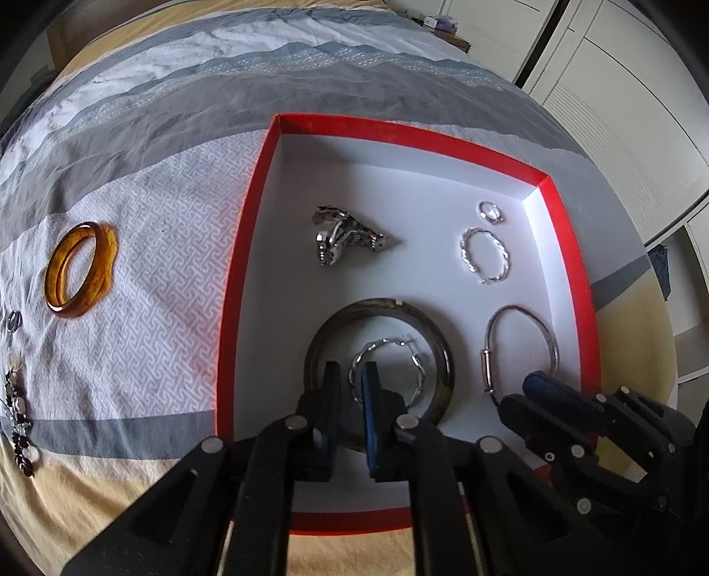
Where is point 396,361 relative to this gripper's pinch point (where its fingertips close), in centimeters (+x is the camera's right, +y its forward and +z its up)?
(2.3, 0.3, 0.3)

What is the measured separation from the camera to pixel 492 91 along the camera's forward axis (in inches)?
11.48

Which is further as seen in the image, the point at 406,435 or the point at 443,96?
the point at 443,96

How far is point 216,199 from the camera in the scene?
0.147 metres

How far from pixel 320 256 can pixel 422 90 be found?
0.834ft

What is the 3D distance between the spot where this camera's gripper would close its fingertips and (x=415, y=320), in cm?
4.1

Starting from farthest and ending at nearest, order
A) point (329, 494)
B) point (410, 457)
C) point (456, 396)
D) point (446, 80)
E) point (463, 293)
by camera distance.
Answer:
point (446, 80) > point (463, 293) > point (456, 396) > point (329, 494) > point (410, 457)

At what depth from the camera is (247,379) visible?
11.0 centimetres

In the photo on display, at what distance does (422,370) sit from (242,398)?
0.290 ft

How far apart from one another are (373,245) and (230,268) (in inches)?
3.12

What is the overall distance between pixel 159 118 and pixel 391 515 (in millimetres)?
353

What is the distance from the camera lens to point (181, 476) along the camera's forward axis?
4.9 centimetres

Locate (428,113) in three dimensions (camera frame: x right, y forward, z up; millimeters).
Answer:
(73, 207, 175)

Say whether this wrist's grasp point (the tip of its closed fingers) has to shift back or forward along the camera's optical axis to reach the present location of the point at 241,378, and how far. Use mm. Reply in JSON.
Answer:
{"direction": "back", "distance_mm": 25}

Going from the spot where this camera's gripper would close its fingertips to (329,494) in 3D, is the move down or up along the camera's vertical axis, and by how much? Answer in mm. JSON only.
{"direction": "down", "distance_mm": 59}

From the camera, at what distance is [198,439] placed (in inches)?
4.12

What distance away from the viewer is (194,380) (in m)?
0.114

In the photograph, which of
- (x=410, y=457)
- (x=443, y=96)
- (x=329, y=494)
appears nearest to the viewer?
(x=410, y=457)

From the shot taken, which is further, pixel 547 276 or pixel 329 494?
pixel 547 276

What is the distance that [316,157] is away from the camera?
15.9 centimetres

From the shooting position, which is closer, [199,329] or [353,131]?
[199,329]

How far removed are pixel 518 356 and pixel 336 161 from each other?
0.172 metres

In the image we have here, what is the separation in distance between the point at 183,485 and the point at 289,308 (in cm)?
9.6

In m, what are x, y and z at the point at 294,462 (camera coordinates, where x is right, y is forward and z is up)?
(-0.016, 0.066, -0.046)

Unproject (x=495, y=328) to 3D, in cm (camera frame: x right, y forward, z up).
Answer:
(8.7, 14.8, -1.8)

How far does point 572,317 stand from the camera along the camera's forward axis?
140 mm

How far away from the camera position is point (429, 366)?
0.133 m
